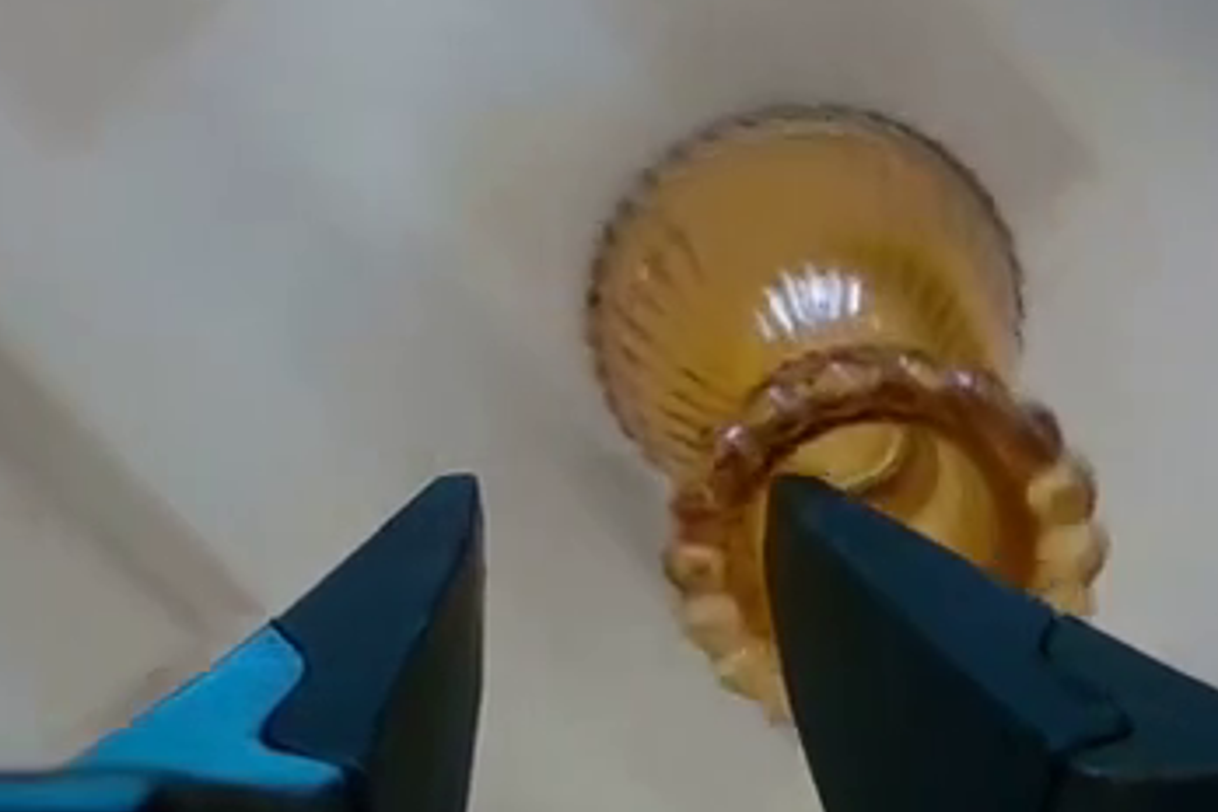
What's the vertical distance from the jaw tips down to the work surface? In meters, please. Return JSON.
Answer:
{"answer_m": 0.088}
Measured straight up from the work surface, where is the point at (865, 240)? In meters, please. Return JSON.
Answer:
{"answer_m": 0.042}
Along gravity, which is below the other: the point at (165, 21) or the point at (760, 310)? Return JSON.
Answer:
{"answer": "point at (165, 21)"}
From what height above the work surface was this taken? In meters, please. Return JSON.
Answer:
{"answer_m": 0.189}
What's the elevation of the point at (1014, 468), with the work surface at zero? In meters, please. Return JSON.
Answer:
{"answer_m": 0.074}
